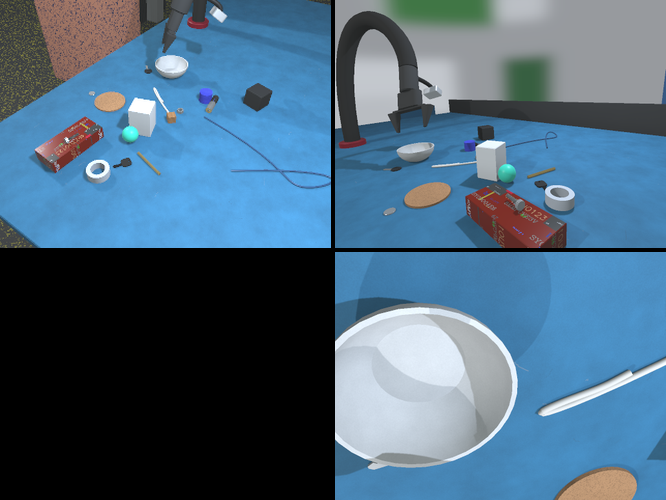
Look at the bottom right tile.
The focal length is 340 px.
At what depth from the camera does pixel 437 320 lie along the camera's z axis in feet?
0.631

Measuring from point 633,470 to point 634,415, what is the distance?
0.248 feet

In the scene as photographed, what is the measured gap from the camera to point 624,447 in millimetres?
312

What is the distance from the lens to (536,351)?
0.230 meters

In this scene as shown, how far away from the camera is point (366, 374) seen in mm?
202

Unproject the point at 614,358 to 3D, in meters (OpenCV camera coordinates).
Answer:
(0.083, -0.013, 0.249)

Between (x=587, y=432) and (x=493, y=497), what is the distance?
0.102 meters

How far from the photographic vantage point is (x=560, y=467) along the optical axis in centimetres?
30.6

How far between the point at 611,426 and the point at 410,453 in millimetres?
168

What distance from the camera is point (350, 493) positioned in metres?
0.264

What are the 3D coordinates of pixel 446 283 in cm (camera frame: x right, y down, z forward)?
(-3.0, -5.1, 19.0)

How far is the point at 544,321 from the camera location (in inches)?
8.59

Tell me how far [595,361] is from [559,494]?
147mm

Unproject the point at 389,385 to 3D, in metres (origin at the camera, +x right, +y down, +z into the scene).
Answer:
(-0.069, 0.006, 0.213)

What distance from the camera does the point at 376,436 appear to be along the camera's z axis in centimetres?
20.8

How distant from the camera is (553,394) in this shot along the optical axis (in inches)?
10.05

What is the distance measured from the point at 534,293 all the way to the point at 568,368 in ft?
0.215
